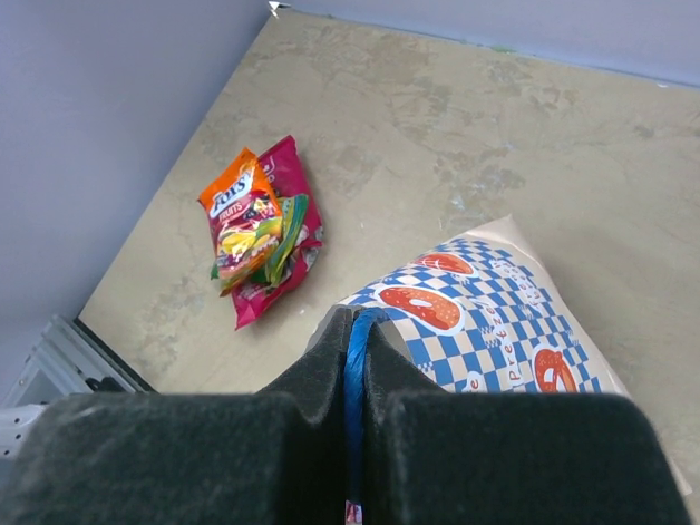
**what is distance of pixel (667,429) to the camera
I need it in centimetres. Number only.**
43.0

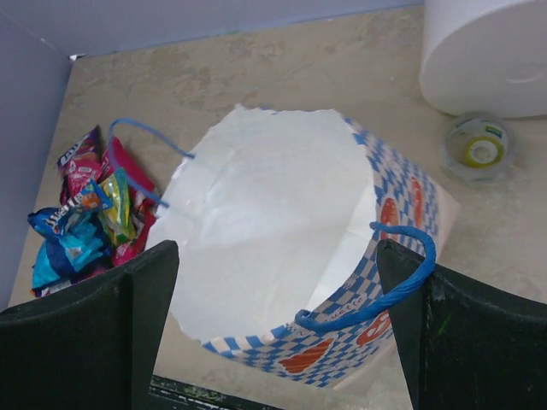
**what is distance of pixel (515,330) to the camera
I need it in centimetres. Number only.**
6.2

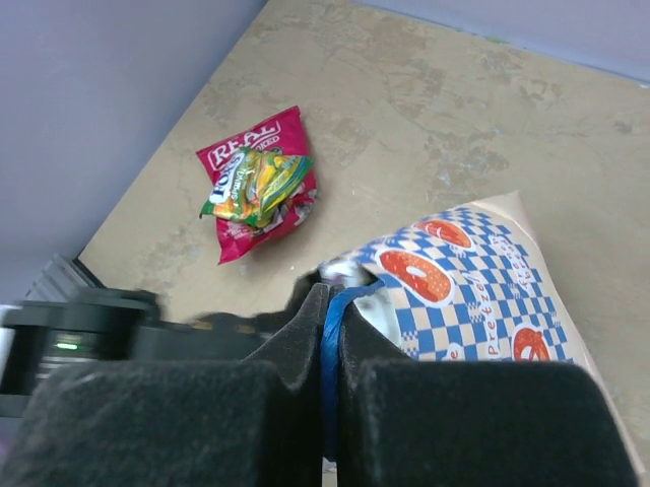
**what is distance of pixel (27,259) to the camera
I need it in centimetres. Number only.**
73.7

